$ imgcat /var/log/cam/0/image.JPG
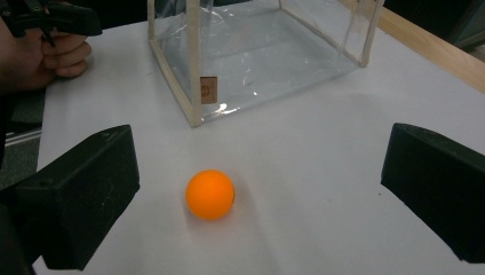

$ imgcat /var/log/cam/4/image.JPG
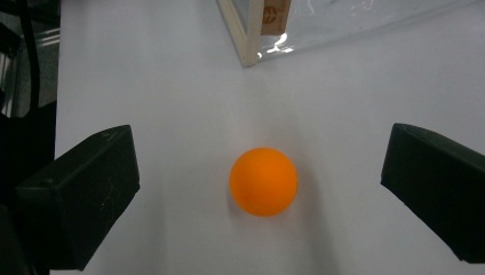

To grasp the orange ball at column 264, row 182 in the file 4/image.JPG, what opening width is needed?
about 38mm

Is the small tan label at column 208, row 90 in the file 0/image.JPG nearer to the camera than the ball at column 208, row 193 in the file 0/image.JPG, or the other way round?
the ball

